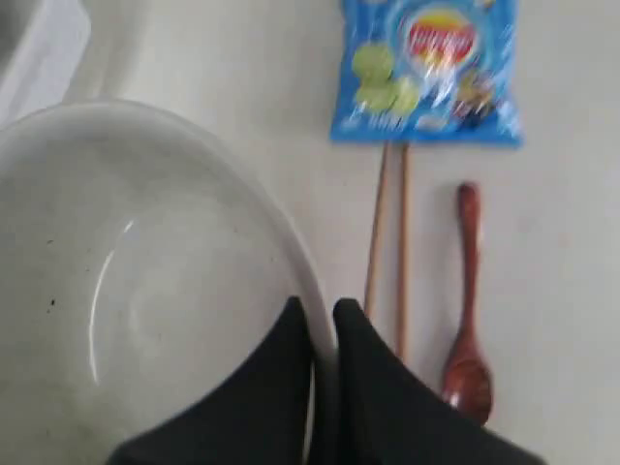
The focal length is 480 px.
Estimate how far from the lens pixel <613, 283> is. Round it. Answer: 14 inches.
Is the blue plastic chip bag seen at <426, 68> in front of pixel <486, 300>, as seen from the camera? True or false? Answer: True.
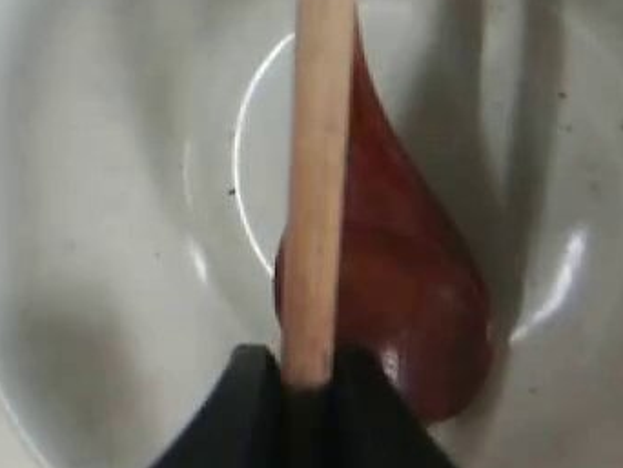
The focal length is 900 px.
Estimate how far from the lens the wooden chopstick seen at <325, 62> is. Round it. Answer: 4 inches.
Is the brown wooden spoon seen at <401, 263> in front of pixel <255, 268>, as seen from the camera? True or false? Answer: True.
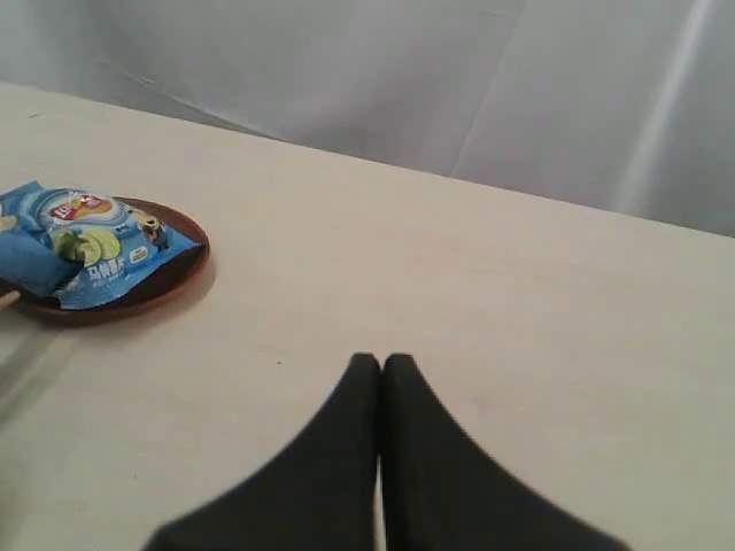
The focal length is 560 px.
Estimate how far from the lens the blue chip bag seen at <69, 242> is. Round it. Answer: 14 inches.
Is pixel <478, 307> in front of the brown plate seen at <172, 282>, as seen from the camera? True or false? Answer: False.
